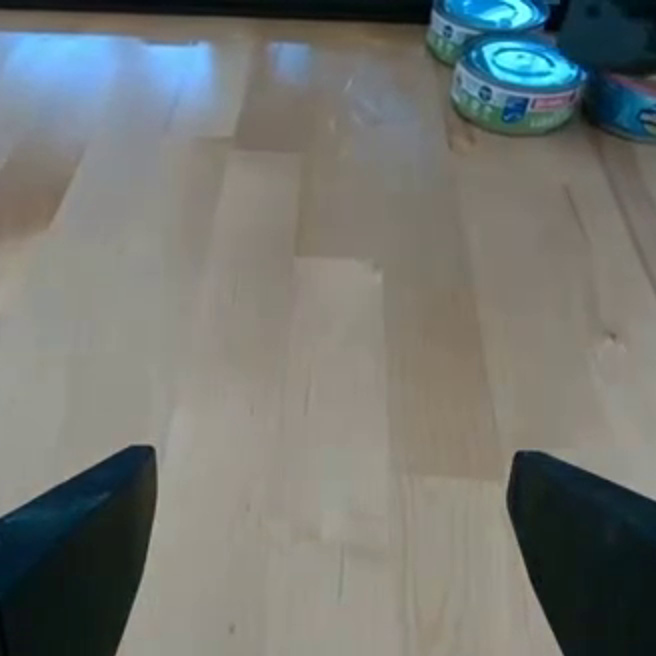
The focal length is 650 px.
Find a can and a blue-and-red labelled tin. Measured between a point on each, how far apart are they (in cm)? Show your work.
Can: at (517, 81), depth ~ 40.5 cm
Blue-and-red labelled tin: at (637, 107), depth ~ 40.9 cm
Difference across the image ~ 8.0 cm
Depth difference = 40.9 - 40.5 = 0.4 cm
Straight-line distance = sqrt(difference across the image**2 + depth difference**2) = sqrt(8.0**2 + 0.4**2) = 8.0 cm
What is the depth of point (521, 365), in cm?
30.1
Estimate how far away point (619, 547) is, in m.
0.08
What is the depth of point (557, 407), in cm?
28.6
